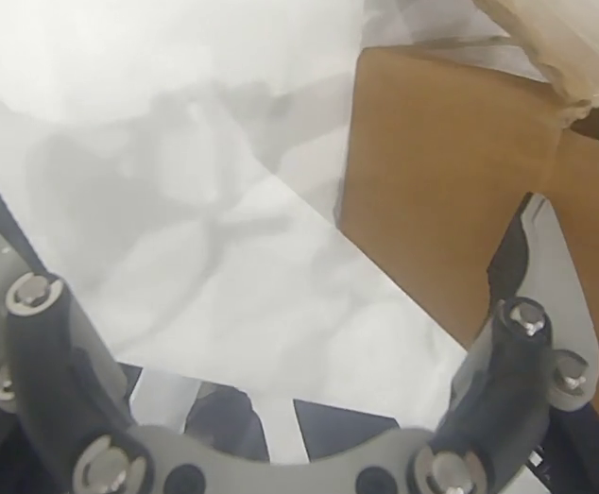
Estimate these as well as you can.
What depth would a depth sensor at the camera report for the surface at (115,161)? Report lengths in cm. 13.8
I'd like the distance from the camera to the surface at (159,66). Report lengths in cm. 12.8
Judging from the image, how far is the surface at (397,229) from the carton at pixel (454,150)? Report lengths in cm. 4.1
